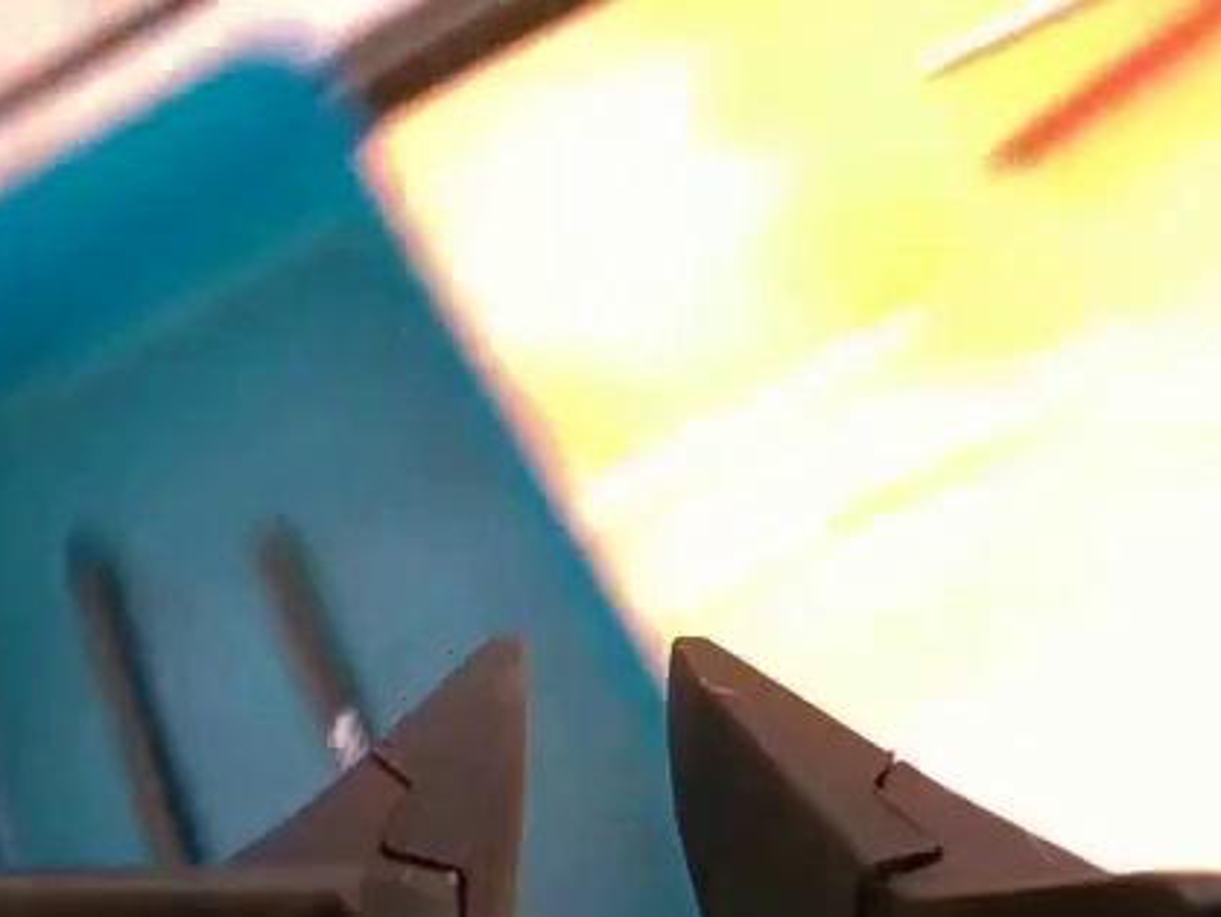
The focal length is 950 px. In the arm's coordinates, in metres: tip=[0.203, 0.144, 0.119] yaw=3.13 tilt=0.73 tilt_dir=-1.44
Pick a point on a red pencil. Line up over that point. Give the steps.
Red pencil: at (1126, 77)
Where the gripper would land: (622, 807)
Error right in the image ≈ 0.153 m
Error up in the image ≈ 0.197 m
Image right, in the arm's axes = (cos(yaw), sin(yaw)) = (cos(3.13), sin(3.13)) = (-1.000, 0.012)
Image up, in the arm's axes = (-sin(yaw), cos(yaw)) = (-0.012, -1.000)
Move = error right · image right + error up · image up = 0.153 · (-1.000, 0.012) + 0.197 · (-0.012, -1.000) = (-0.155, -0.195) m
Target = tip + move = (0.203, 0.144) + (-0.155, -0.195) = (0.048, -0.051) m
Length of the move = √((-0.155)² + (-0.195)²) = 0.249 m
Lined up to begin with (within 0.02 m)? 0.249 ≥ 0.02, so no
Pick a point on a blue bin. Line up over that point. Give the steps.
Blue bin: at (153, 366)
Where the gripper would land: (622, 807)
Error right in the image ≈ -0.138 m
Error up in the image ≈ 0.132 m
Image right, in the arm's axes = (cos(yaw), sin(yaw)) = (cos(3.13), sin(3.13)) = (-1.000, 0.012)
Image up, in the arm's axes = (-sin(yaw), cos(yaw)) = (-0.012, -1.000)
Move = error right · image right + error up · image up = -0.138 · (-1.000, 0.012) + 0.132 · (-0.012, -1.000) = (0.136, -0.134) m
Target = tip + move = (0.203, 0.144) + (0.136, -0.134) = (0.339, 0.010) m
Length of the move = √(0.136² + (-0.134)²) = 0.191 m
Lined up to begin with (within 0.02 m)? 0.191 ≥ 0.02, so no
